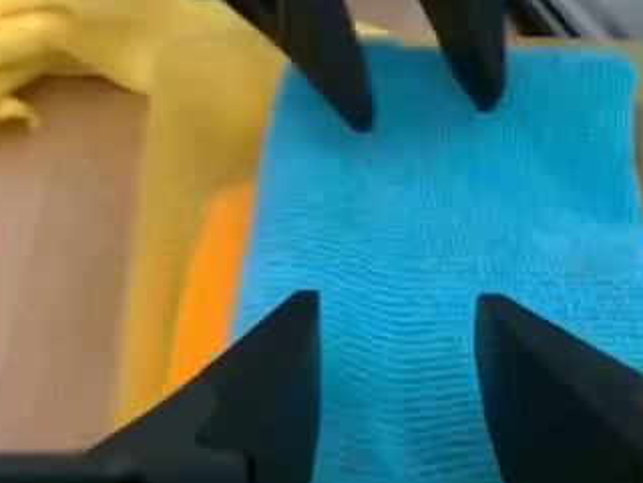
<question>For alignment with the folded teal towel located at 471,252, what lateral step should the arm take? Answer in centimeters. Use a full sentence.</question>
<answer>Measured left/right from the fingertips, the folded teal towel located at 471,252 sits 1.9 cm to the right.</answer>
